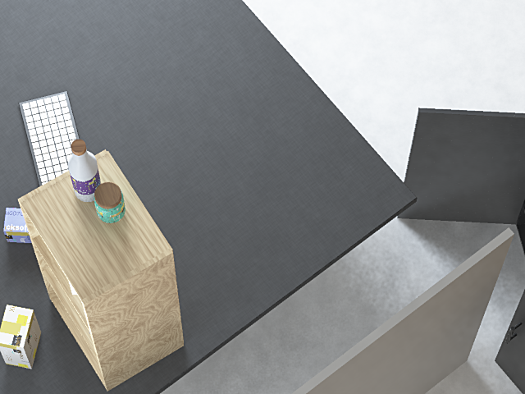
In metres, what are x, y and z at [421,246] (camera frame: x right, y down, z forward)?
(0.462, 0.144, 5.238)

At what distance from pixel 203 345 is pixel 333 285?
0.854 m

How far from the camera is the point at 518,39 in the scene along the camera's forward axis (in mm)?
5493

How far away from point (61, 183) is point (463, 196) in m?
1.573

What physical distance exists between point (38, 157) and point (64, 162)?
2.71 inches

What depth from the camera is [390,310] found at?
5164 mm

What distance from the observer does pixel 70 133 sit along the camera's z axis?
4.619m

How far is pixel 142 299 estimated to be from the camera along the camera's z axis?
12.971ft

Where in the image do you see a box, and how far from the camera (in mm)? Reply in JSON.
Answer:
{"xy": [19, 336], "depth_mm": 4245}

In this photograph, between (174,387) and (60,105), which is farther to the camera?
(174,387)

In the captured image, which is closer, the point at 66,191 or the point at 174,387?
the point at 66,191

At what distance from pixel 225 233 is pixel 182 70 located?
0.470 m

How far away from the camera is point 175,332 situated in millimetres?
4292

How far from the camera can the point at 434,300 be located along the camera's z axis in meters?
4.163

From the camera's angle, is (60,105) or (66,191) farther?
(60,105)

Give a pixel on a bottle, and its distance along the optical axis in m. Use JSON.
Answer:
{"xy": [83, 171], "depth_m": 3.717}

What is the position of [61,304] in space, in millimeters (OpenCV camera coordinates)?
(-497, 264, 4448)

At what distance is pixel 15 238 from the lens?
4.494 meters

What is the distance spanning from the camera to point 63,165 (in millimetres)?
4582
